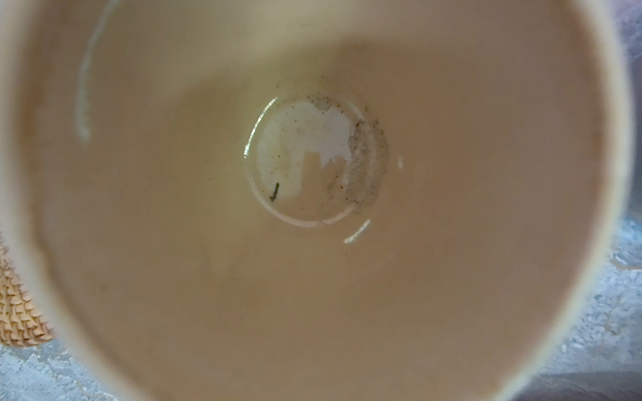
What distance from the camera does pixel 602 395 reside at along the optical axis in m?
0.16

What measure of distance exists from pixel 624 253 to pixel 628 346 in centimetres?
4.5

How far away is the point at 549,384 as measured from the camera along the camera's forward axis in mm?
157

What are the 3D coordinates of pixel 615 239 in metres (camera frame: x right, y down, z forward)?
(0.140, 0.017, 0.143)

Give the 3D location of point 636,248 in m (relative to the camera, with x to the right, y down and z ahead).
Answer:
(0.150, 0.021, 0.144)

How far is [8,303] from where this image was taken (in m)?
0.15

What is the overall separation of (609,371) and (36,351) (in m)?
0.32

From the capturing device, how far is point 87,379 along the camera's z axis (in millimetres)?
167

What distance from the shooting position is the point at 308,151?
118 millimetres

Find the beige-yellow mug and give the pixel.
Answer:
(299, 240)

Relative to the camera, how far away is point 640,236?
0.465ft

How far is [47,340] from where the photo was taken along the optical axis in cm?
15.6

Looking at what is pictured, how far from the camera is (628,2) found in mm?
125
